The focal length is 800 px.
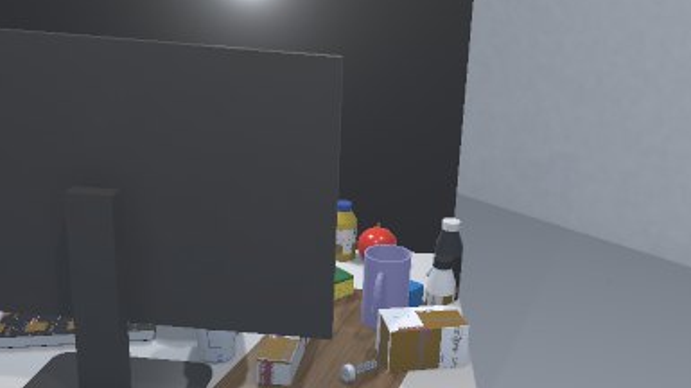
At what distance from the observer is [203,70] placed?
2.974 ft

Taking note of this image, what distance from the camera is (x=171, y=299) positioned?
99.8 centimetres

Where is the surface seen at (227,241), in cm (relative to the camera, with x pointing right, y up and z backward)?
(-13.8, -5.6, -96.5)

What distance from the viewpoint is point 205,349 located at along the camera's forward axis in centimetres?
113.1

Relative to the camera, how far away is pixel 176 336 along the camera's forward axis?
1210mm

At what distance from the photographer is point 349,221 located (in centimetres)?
147.9

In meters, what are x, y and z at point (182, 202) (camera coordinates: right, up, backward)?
(-0.187, -0.010, -0.958)

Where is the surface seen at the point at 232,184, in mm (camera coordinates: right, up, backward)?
(-128, 11, -942)

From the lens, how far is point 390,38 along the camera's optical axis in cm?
152.7

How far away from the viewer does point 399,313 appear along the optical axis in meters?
1.155

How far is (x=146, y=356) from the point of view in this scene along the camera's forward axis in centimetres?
115.4

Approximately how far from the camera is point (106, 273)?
0.969 m

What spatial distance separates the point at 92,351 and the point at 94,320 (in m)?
0.042

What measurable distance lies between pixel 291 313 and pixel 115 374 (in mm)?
228
